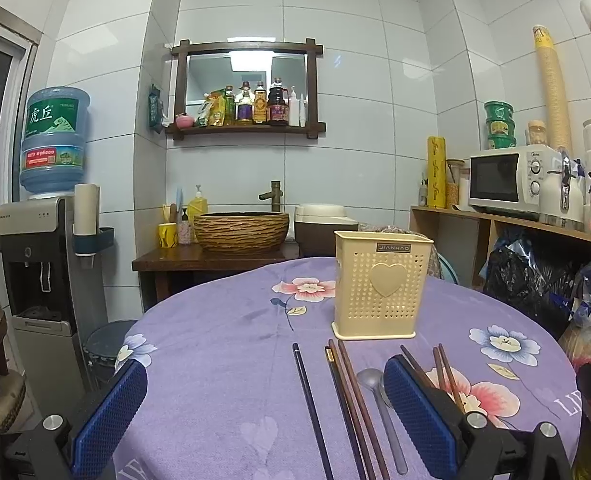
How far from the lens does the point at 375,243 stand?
1.290 ft

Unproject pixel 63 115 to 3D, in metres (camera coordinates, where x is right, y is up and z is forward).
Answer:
(-0.747, 0.450, 0.695)

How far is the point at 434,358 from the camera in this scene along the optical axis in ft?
1.17

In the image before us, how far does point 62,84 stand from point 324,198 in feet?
4.47

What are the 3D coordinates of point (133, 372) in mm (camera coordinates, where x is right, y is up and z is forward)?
(-57, -46, 85)

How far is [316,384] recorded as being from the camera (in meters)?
0.30

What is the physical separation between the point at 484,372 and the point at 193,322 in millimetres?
451

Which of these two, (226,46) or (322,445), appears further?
(226,46)

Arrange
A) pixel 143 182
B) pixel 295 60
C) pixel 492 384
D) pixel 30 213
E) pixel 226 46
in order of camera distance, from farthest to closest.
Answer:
pixel 295 60
pixel 226 46
pixel 143 182
pixel 30 213
pixel 492 384

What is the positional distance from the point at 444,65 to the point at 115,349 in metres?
2.04

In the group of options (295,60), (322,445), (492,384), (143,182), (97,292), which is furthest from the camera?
(295,60)

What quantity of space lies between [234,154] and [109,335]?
38.69 inches

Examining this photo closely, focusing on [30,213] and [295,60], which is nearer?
[30,213]

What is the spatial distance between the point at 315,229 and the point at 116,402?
92.5 cm

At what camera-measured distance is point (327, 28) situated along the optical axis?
1339mm

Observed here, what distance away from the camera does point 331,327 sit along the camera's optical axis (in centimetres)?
45.8

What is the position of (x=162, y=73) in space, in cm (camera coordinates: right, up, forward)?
(-60.0, 81.8, 114.9)

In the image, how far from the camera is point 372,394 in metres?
0.28

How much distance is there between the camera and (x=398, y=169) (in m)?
1.49

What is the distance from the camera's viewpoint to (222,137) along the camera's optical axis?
53.52 inches

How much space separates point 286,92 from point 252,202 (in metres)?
0.56

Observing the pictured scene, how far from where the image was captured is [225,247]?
1030 millimetres

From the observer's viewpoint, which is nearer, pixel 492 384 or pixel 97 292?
pixel 492 384
